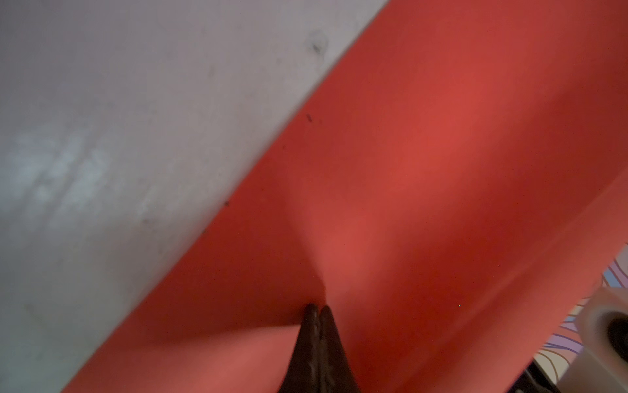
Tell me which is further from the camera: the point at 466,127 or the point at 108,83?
the point at 466,127

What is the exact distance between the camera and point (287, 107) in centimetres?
6.0

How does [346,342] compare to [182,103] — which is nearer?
[182,103]

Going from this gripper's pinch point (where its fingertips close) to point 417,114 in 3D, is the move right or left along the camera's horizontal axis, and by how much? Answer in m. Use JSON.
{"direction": "right", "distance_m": 0.036}

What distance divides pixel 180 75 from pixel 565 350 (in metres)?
0.92

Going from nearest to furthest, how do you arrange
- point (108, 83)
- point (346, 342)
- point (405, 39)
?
1. point (108, 83)
2. point (405, 39)
3. point (346, 342)

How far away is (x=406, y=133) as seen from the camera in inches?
3.05

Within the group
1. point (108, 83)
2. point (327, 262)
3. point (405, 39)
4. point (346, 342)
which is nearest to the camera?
point (108, 83)

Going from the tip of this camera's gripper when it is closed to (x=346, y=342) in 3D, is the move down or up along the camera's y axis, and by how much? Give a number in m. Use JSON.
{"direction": "down", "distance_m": 0.022}

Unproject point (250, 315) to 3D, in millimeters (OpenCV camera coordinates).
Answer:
(-24, 43, 82)

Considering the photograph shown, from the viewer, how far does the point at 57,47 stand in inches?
1.46

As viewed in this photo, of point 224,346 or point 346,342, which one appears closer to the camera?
point 224,346

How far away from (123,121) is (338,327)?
0.11m

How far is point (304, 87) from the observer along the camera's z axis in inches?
2.38

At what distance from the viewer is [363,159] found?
7.5 centimetres

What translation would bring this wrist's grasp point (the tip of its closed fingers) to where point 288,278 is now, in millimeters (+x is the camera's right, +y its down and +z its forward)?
(-10, -20, -12)

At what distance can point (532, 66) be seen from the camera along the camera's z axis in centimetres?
8.3

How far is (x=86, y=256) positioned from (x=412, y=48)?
10.2 cm

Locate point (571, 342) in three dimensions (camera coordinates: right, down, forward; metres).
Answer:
(0.646, 0.350, 0.548)

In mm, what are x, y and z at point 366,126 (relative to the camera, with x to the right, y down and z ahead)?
(17, -20, 71)

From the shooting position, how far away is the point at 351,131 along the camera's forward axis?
0.07m

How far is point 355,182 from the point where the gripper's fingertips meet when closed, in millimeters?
59

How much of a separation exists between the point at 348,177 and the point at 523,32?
78mm

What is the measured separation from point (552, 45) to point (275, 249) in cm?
12.5

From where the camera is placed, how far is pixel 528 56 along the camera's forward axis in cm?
8.1

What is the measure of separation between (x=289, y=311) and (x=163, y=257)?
0.169 ft

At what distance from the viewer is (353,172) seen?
0.249 feet
